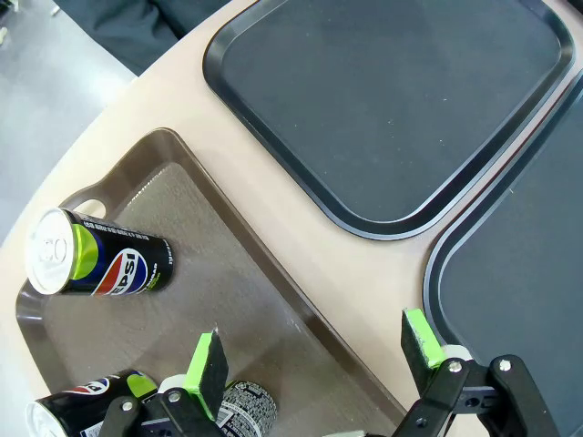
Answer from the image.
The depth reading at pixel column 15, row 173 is 1098 millimeters.
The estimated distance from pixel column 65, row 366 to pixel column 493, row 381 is 370 millimeters.
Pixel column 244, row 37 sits 281 millimeters from the camera.
